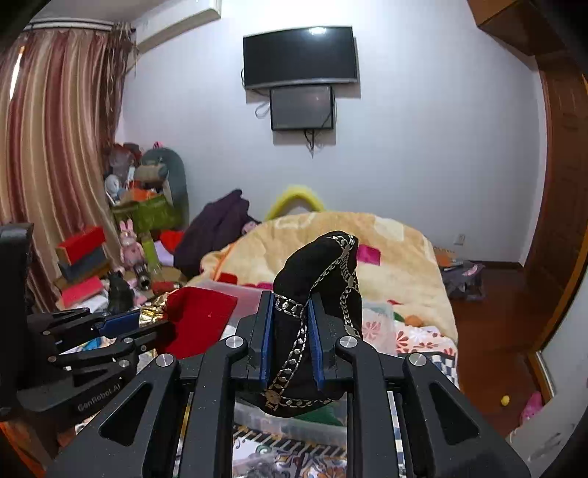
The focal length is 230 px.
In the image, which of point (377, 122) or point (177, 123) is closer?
point (377, 122)

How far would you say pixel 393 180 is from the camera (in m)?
1.368

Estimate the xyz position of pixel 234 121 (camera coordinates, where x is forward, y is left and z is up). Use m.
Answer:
(1.418, 0.374, 0.868)

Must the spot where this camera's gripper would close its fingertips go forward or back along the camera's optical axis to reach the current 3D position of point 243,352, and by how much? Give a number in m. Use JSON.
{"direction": "back", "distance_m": 0.053}

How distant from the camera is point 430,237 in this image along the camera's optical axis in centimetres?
146.5

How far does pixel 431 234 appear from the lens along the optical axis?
1.452 m

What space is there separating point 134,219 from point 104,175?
67.3 cm

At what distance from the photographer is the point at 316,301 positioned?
0.346ft

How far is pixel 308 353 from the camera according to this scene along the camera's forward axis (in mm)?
99

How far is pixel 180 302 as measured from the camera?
0.177 metres

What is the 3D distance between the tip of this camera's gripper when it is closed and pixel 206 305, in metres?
0.080

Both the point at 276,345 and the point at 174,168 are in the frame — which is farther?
the point at 174,168

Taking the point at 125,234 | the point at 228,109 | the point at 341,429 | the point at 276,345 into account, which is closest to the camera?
the point at 276,345

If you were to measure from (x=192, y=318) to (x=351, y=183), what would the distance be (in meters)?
1.454

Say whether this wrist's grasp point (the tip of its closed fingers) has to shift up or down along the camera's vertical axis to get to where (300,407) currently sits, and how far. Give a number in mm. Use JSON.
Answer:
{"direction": "down", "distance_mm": 54}

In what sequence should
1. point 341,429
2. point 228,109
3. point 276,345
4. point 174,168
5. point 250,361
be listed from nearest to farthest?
point 250,361 → point 276,345 → point 341,429 → point 228,109 → point 174,168

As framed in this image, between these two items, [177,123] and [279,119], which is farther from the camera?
[177,123]

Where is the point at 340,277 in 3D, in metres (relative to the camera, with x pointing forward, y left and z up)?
(0.123, -0.029, -0.018)

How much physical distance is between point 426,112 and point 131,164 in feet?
7.485

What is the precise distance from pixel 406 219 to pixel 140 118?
239.4 cm

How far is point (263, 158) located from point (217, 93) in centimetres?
63.0

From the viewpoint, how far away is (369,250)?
0.698 meters

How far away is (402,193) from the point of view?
138.7 centimetres

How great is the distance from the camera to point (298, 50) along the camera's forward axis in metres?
1.050

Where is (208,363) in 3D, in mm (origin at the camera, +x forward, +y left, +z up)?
(66, 27, -40)

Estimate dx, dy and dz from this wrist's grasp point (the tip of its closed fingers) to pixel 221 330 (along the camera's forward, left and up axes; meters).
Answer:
(0.029, 0.051, -0.028)

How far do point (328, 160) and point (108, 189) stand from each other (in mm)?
1794
